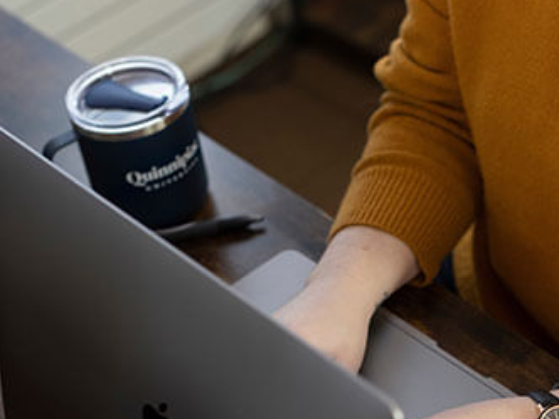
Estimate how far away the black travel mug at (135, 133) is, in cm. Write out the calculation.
Opposite edges: (153, 57), (154, 230)
Physical size across the view ≈ 16.5 cm
Size in pixels = √((154 - 153)² + (230 - 57)²) = 173 px
Focal length ≈ 1040 px
Distance from the camera = focal length × physical size / size in pixels = 1040 × 16.5 / 173 = 99.2 cm
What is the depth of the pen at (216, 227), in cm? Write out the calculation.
Opposite edges: (160, 236), (264, 219)
Physical size across the view ≈ 10.4 cm
Size in pixels = √((264 - 160)² + (236 - 219)²) = 105 px
Distance from the camera = focal length × physical size / size in pixels = 1040 × 10.4 / 105 = 103.0 cm
